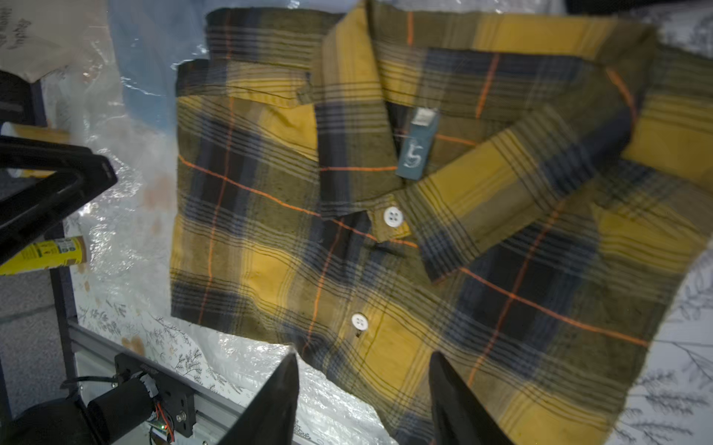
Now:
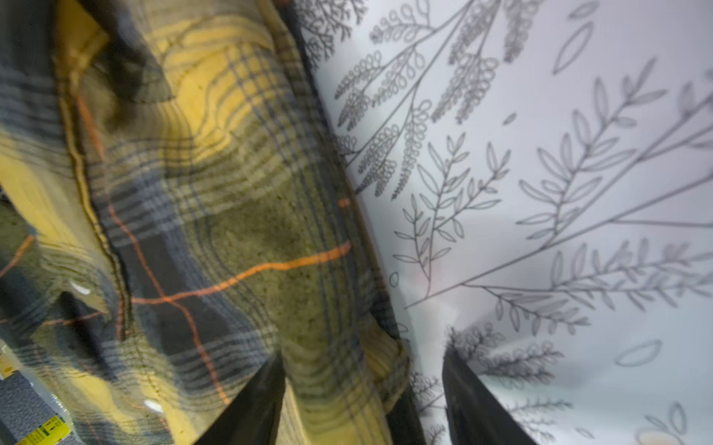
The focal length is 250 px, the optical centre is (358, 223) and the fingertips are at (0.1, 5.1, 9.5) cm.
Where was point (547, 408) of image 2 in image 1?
[674, 430]
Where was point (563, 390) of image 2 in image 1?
[693, 424]
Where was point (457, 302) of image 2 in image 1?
[660, 351]
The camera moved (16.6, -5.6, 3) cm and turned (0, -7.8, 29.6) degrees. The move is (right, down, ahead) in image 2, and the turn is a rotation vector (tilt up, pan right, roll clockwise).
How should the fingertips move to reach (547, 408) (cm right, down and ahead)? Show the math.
Match in image 1: (674, 430)
Lens distortion: small
Without the rotation = (674, 430) rotated by (0, 7.8, -29.6) degrees = (867, 243)
Disparity in x = 867 - 547 = 320 px
Pixels from centre = 867 - 358 = 509 px
Depth = (focal length * move right - pixels from centre * move ahead) / disparity = (250 * 16.6 - 509 * 3) / 320 = (4150 - 1527) / 320 = 2623 / 320 = 8.2 cm
Right of the camera: about 6.2 cm
Down from the camera: about 5.7 cm
Offset = (right, down, depth) - fingertips = (6.2, 5.7, 8.2) - (0.1, 5.1, 9.5) = (6.1, 0.6, -1.3) cm
Would the fingertips close on that exact spot? no
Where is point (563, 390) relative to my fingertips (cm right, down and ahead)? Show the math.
Match in image 1: (693, 424)
Lens distortion: small
Without the rotation = (693, 424) rotated by (0, 7.8, -29.6) degrees = (890, 225)
Disparity in x = 890 - 563 = 327 px
Pixels from centre = 890 - 358 = 532 px
Depth = (focal length * move right - pixels from centre * move ahead) / disparity = (250 * 16.6 - 532 * 3) / 327 = (4150 - 1596) / 327 = 2554 / 327 = 7.8 cm
Right of the camera: about 6.4 cm
Down from the camera: about 4.9 cm
Offset = (right, down, depth) - fingertips = (6.4, 4.9, 7.8) - (0.1, 5.1, 9.5) = (6.3, -0.2, -1.7) cm
Would the fingertips close on that exact spot? no
